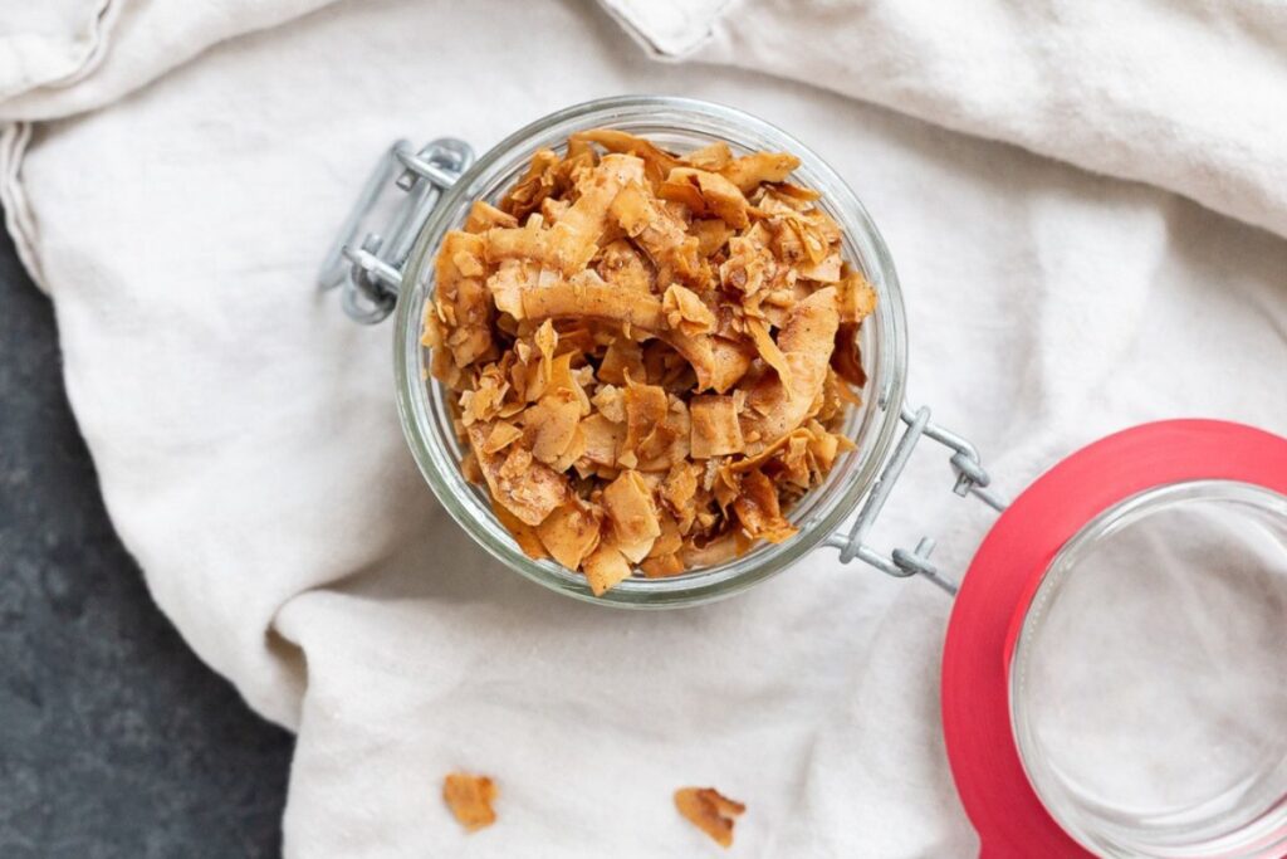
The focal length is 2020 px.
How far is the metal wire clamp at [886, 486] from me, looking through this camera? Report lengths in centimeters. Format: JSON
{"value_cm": 38.2}

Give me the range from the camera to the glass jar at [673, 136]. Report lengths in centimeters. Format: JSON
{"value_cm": 38.9}

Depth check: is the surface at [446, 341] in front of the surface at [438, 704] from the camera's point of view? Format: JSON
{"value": true}

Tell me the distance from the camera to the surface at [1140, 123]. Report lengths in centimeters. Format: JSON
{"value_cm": 40.8}

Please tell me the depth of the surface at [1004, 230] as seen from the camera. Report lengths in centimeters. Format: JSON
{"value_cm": 42.5}

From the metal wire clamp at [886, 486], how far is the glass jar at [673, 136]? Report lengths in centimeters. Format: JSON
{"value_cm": 7.9}

